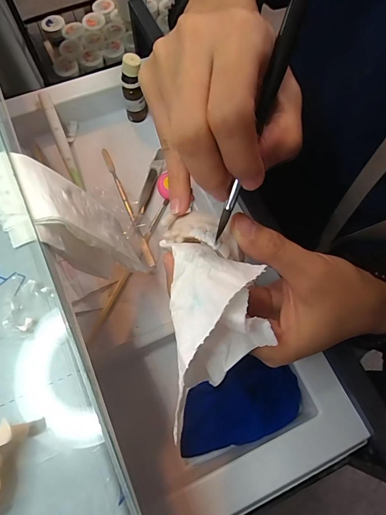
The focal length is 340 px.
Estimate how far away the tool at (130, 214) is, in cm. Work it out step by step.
Edges: (104, 149), (153, 267)
True size across the line of sight: about 13.8 cm
Apparent size = sqrt((153 - 104)^2 + (267 - 149)^2) = 128 px
Depth = focal length * true size / apparent size = 340 * 13.8 / 128 = 36.7 cm
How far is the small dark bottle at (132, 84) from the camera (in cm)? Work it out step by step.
Edges: (128, 52), (138, 123)
True size across the line of sight: about 7.9 cm
Apparent size = sqrt((138 - 128)^2 + (123 - 52)^2) = 72 px
Depth = focal length * true size / apparent size = 340 * 7.9 / 72 = 37.3 cm
